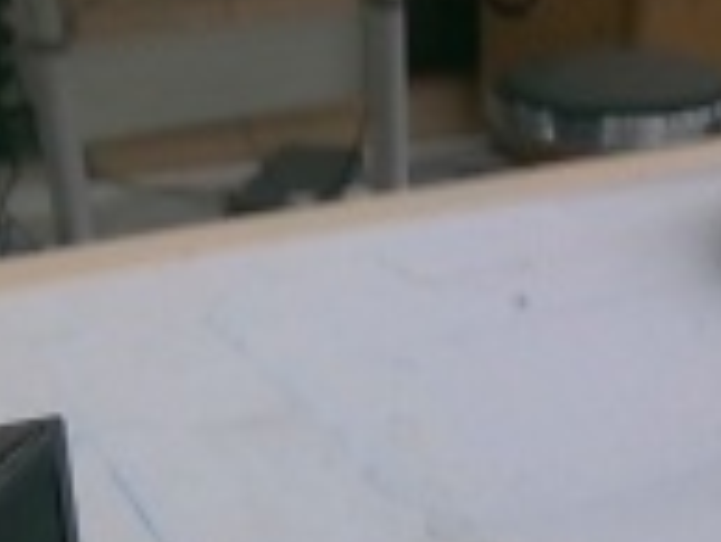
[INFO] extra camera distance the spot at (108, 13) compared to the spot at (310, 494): 6 feet
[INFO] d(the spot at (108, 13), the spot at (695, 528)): 7 feet
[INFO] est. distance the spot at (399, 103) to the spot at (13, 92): 3 feet
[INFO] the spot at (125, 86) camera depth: 7 feet
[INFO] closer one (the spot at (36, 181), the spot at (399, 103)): the spot at (399, 103)
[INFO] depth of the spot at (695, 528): 1 foot
